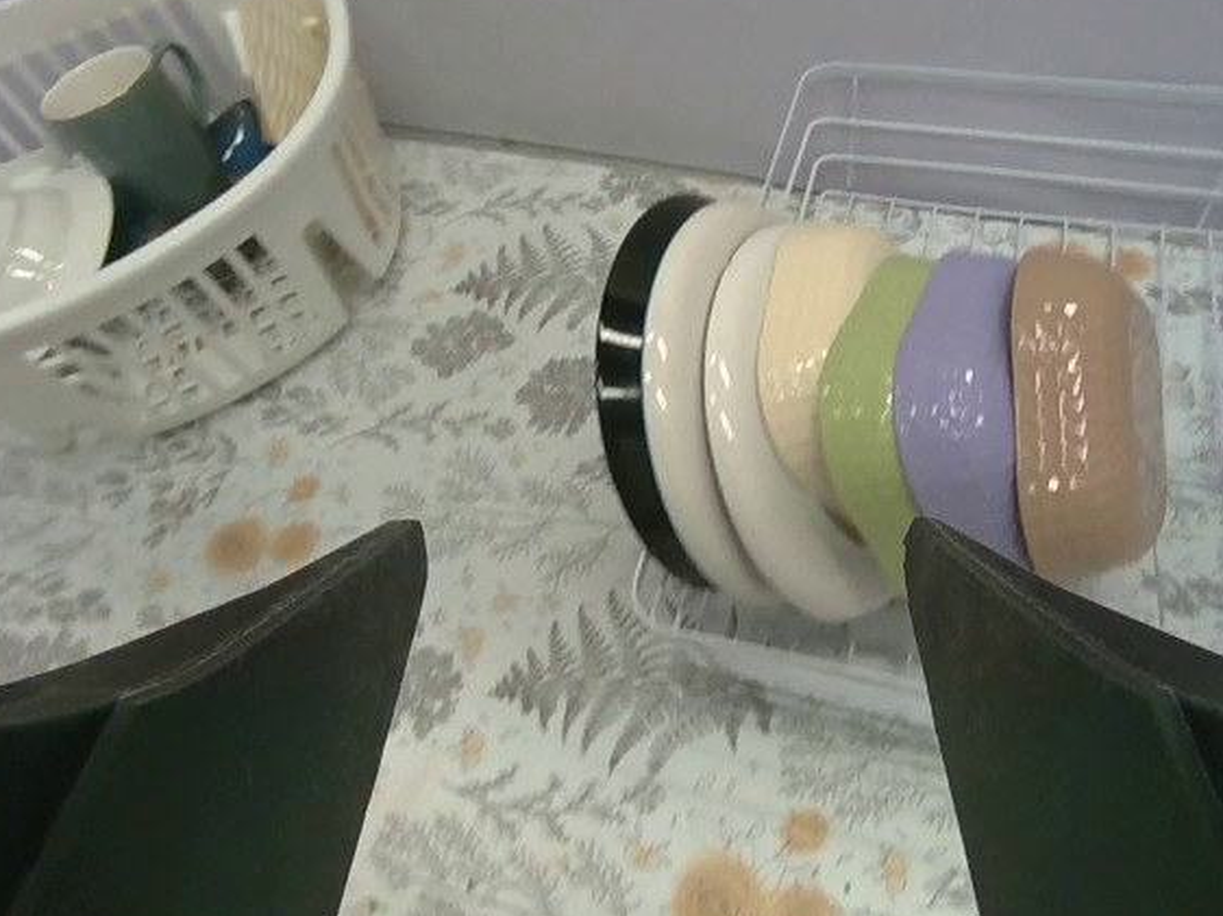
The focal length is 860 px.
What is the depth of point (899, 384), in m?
0.33
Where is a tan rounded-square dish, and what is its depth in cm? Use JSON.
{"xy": [828, 262], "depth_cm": 38.4}
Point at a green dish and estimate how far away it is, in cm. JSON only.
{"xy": [856, 377], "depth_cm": 34.0}
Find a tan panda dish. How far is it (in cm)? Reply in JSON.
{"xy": [1089, 386], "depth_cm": 31.7}
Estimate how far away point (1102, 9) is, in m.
0.48
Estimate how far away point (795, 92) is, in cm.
59.1
